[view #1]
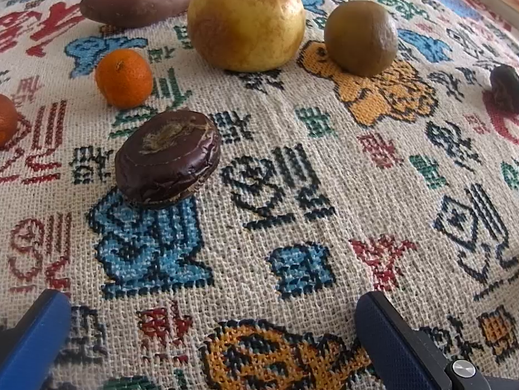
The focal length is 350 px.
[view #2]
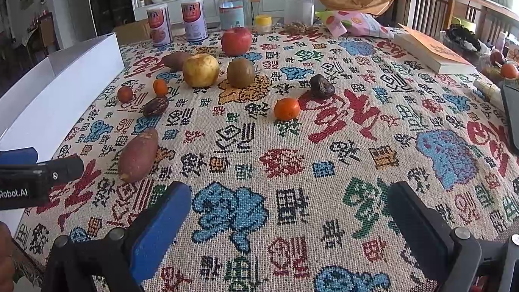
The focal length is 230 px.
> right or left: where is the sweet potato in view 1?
left
